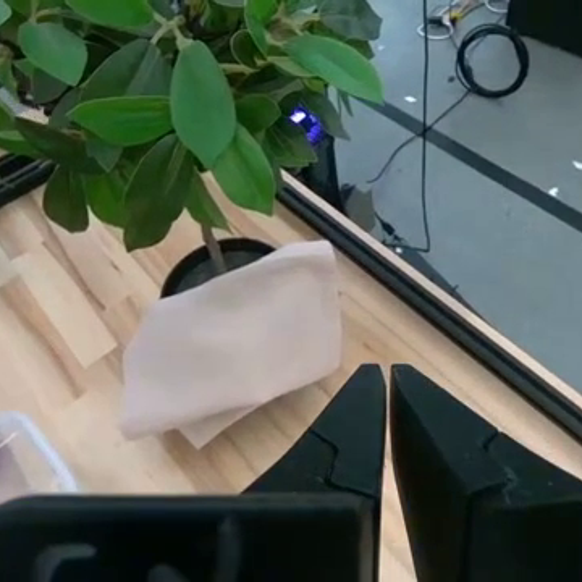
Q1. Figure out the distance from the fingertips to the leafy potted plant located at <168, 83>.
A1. 160 millimeters

